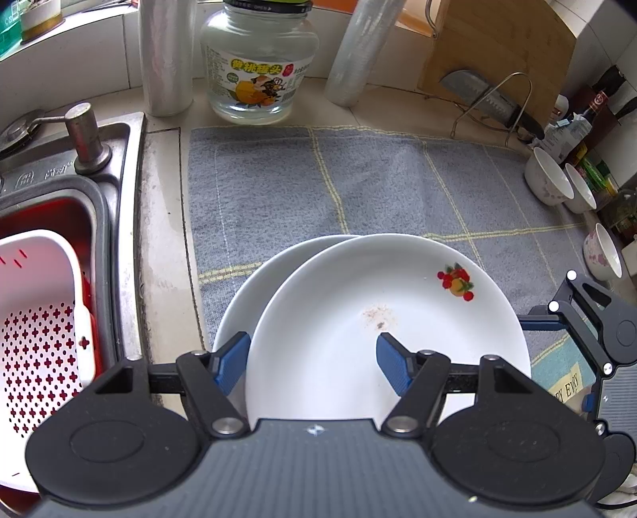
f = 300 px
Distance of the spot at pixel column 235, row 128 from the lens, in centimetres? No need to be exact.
Maybe 27 cm.
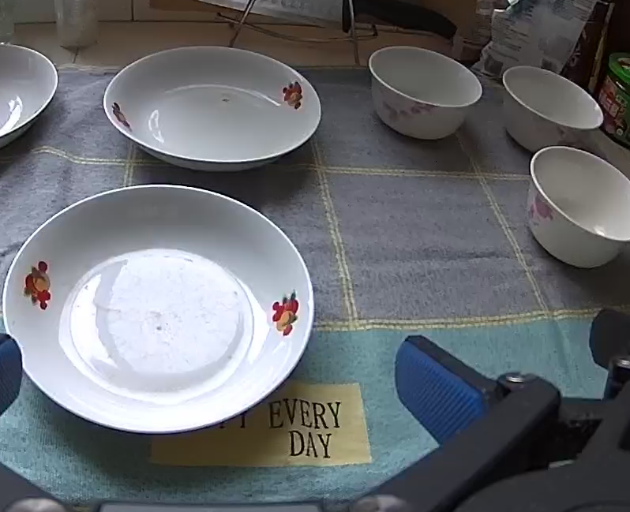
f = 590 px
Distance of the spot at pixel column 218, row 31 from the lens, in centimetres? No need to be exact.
Maybe 64 cm.
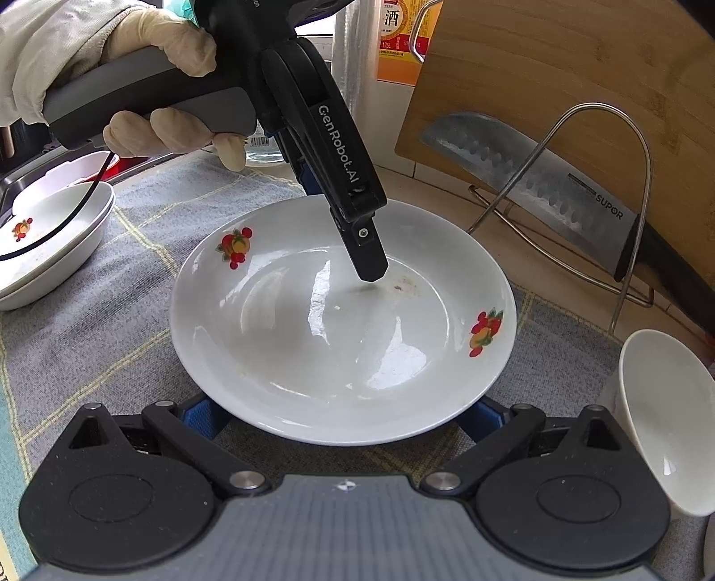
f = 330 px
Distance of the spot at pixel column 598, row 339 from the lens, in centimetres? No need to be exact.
Maybe 19 cm.
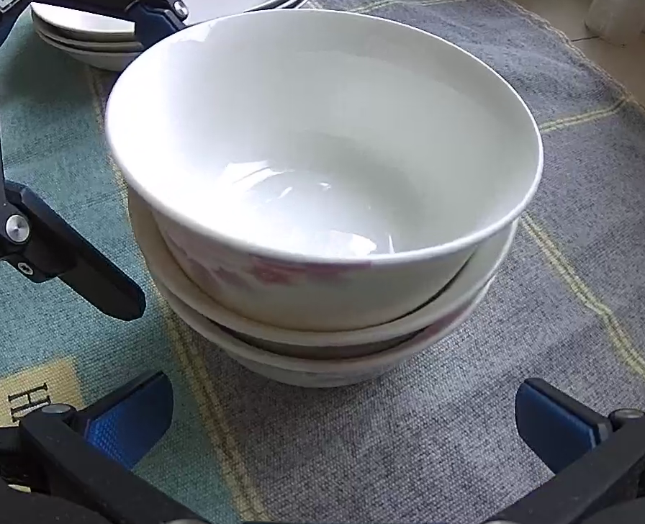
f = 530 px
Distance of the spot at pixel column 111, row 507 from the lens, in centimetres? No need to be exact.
Maybe 6 cm.
